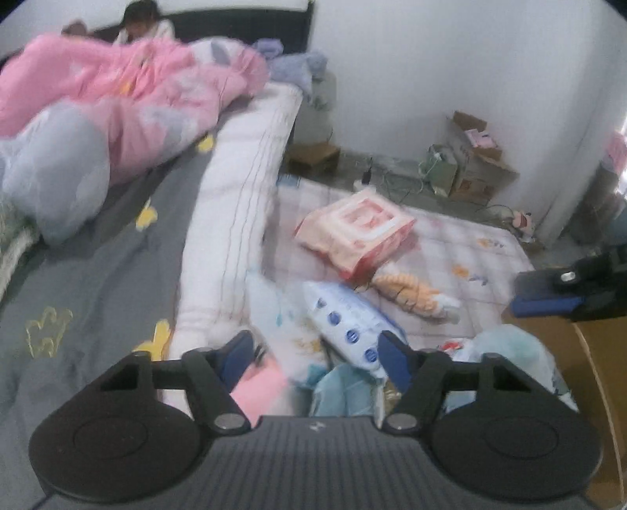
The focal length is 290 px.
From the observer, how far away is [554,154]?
1111 millimetres

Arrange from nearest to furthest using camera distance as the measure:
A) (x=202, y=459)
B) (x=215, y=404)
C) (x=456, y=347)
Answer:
1. (x=202, y=459)
2. (x=215, y=404)
3. (x=456, y=347)

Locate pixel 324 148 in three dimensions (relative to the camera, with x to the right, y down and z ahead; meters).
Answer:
(0.040, -0.607, 1.423)

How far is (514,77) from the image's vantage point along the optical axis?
1205 millimetres

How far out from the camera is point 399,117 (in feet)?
5.349

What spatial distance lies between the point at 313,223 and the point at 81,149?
36.0 centimetres

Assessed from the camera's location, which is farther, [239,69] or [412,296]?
[239,69]

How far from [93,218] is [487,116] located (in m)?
2.104

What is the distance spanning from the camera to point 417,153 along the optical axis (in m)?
1.797

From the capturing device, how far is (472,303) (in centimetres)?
41.8

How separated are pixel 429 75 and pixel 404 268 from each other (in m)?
1.598

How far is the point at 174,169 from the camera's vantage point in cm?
47.0

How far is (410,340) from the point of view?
35.5cm

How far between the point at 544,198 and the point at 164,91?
1.901 meters

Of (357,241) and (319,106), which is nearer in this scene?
(357,241)

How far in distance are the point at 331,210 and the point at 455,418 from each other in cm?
38.9

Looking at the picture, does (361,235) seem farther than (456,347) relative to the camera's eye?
Yes

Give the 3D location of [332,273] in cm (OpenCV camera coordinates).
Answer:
(2.3, 0.9, 41.3)

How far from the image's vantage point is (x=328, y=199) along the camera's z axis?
537 mm

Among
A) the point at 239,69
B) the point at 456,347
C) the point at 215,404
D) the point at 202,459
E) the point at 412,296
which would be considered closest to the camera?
the point at 202,459

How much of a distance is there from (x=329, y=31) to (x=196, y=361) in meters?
1.814

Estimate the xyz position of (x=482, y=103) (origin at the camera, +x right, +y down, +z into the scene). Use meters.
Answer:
(1.088, -1.068, 1.461)

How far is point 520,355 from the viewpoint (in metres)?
0.244
